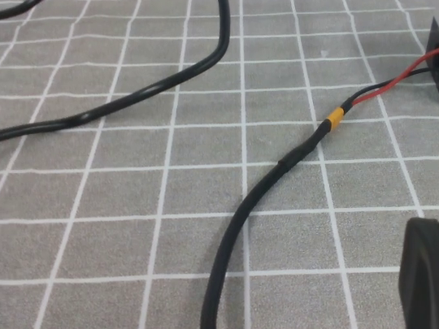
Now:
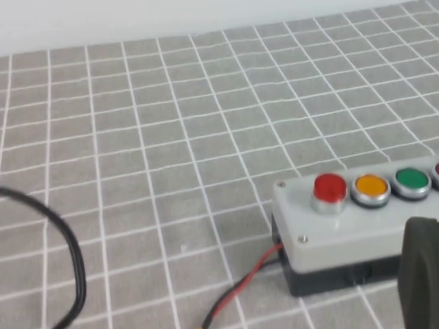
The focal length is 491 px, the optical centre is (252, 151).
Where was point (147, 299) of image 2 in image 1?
[282, 85]
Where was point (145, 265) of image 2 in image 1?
[282, 61]
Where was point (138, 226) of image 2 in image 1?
[277, 32]
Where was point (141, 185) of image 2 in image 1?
[283, 3]
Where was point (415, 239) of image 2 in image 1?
on the gripper
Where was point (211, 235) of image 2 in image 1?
[355, 49]
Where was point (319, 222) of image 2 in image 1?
out of view
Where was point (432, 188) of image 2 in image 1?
out of view
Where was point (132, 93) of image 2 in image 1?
out of view
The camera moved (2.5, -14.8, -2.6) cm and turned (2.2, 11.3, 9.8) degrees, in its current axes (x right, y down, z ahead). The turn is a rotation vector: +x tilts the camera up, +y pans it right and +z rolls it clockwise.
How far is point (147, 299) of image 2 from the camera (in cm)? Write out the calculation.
Same point in image 1: (282, 85)
Lens distortion: small
Corrected for the turn = (282, 85) rotated by (-2.2, -11.3, -9.8) degrees = (175, 108)
Parallax in y = 108 - 299 = -191 px
Pixels from centre = 108 - 151 = -43 px
Depth = (focal length × move down - pixels from centre × move ahead) / parallax = (491 × (-14.8) - (-43) × (-2.6)) / (-191) = (-7266.8 - 111.8) / (-191) = -7378.6 / (-191) = 38.6 cm
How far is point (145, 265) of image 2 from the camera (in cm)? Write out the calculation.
Same point in image 1: (282, 61)
Lens distortion: small
Corrected for the turn = (282, 61) rotated by (-2.2, -11.3, -9.8) degrees = (171, 84)
Parallax in y = 84 - 265 = -181 px
Pixels from centre = 84 - 151 = -67 px
Depth = (focal length × move down - pixels from centre × move ahead) / parallax = (491 × (-14.8) - (-67) × (-2.6)) / (-181) = (-7266.8 - 174.2) / (-181) = -7441 / (-181) = 41.1 cm
